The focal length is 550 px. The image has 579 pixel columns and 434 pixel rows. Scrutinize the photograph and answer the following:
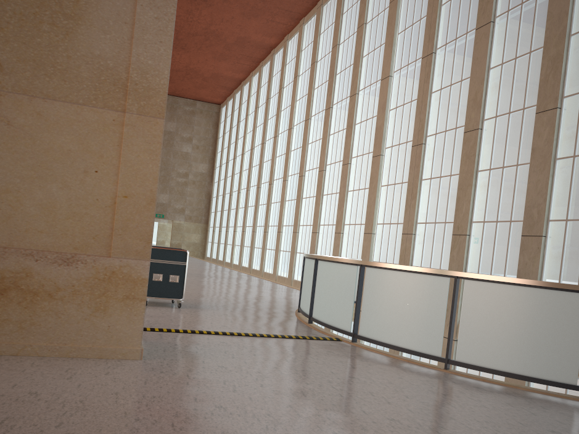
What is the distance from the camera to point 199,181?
62.3 meters

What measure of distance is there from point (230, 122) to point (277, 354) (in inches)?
1966

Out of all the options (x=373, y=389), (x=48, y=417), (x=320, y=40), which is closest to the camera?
(x=48, y=417)

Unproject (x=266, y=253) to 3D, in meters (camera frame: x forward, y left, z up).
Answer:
(39.69, 1.66, -2.64)

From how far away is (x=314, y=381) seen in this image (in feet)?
25.1

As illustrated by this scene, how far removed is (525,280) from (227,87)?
50014mm

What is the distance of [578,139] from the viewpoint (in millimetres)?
14403

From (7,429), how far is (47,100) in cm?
459

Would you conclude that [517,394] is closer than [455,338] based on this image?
Yes

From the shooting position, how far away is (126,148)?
7872mm

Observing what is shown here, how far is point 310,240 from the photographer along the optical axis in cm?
3170

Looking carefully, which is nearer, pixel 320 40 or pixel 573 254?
pixel 573 254

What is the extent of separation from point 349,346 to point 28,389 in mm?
6641

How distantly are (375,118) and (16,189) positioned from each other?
66.7 feet

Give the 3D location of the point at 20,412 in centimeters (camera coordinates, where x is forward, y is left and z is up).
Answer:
(513, 259, -188)

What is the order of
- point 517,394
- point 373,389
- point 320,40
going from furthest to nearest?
point 320,40
point 517,394
point 373,389

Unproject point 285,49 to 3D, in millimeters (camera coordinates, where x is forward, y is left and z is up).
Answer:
(40707, 268, 12102)

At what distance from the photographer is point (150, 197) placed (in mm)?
7956

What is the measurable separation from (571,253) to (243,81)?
43.1 m

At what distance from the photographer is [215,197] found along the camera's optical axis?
60.7 metres

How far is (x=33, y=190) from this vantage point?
7.49m

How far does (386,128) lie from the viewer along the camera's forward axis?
24.6 m

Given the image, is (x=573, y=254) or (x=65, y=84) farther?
(x=573, y=254)
